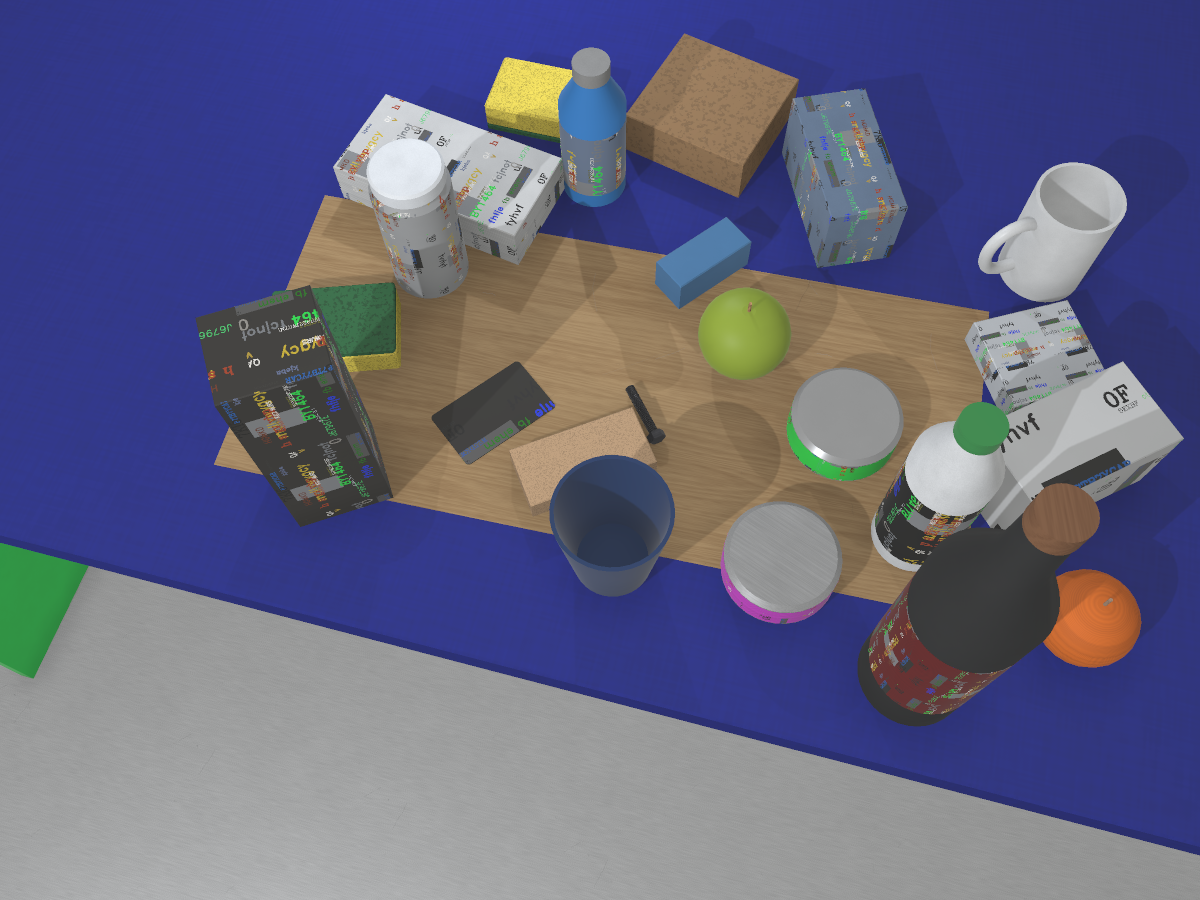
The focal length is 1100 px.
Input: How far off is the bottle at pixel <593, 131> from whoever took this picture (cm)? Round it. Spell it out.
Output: eighty-eight centimetres
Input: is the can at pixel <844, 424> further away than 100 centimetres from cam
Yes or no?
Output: no
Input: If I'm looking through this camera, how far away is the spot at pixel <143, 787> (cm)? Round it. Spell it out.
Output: one hundred fifty-seven centimetres
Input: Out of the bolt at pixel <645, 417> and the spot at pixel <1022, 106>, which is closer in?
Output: the bolt at pixel <645, 417>
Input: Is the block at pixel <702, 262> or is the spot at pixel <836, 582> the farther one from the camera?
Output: the block at pixel <702, 262>
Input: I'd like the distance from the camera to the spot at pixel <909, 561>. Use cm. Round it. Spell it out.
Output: eighty centimetres
